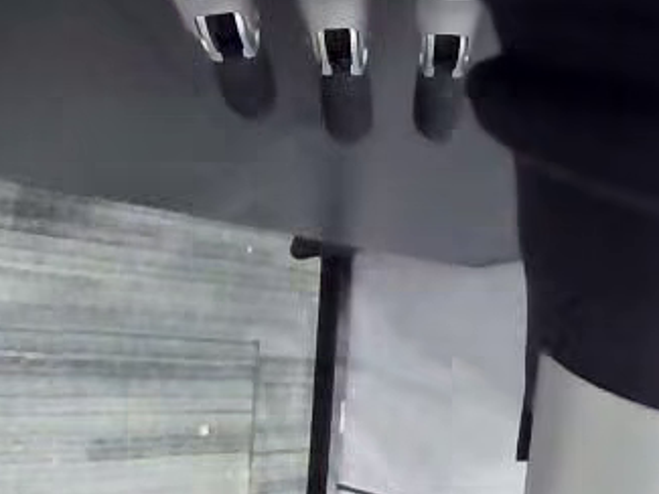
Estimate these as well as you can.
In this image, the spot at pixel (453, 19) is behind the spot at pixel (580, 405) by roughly 44 mm.
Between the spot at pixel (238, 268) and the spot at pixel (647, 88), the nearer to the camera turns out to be the spot at pixel (647, 88).
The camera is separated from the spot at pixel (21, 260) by 641 mm.
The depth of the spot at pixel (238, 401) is 742 mm.
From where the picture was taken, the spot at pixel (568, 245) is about 69 mm away.
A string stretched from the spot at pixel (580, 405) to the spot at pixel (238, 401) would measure 696 mm.
